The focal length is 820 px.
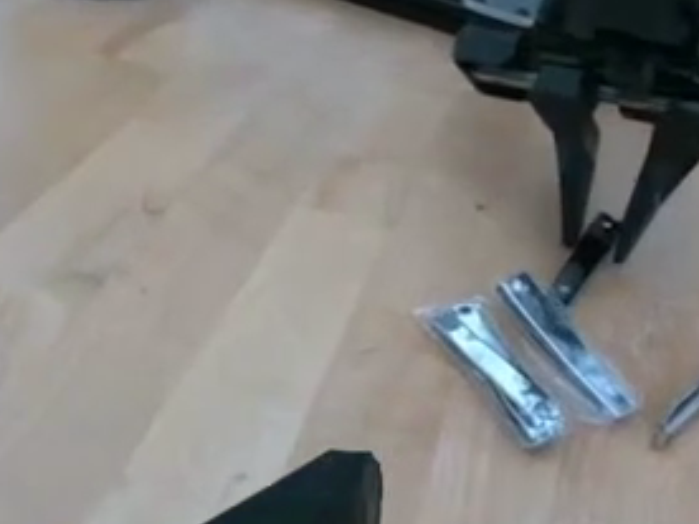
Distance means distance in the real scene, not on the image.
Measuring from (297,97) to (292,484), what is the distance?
1.307 ft

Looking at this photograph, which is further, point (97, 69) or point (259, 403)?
point (97, 69)

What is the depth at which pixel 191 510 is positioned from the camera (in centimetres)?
26.7

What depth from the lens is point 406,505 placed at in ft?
0.902

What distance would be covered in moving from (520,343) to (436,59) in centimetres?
25.3

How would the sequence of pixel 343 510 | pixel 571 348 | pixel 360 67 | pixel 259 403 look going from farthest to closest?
1. pixel 360 67
2. pixel 571 348
3. pixel 259 403
4. pixel 343 510

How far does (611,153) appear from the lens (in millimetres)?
478

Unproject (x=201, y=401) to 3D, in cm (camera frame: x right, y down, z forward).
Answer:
(-5.0, 4.9, 30.2)

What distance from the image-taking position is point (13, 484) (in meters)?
0.270

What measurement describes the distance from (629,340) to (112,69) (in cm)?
29.9

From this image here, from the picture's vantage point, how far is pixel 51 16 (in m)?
0.497

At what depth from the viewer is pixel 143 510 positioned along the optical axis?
10.48 inches

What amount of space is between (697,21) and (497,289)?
0.466 ft

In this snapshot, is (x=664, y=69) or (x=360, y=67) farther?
(x=360, y=67)

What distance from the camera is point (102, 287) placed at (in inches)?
13.37

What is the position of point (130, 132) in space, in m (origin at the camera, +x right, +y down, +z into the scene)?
(-0.100, -0.060, 0.422)

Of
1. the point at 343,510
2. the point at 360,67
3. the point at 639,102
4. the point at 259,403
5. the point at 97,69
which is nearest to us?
the point at 343,510

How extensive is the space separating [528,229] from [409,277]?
77 mm

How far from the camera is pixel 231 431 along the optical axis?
0.959 ft

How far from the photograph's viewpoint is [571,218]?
39.4cm

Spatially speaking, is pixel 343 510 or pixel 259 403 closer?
pixel 343 510

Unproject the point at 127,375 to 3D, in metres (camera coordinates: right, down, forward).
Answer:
(-0.075, 0.041, 0.307)

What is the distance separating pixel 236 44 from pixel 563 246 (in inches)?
9.10
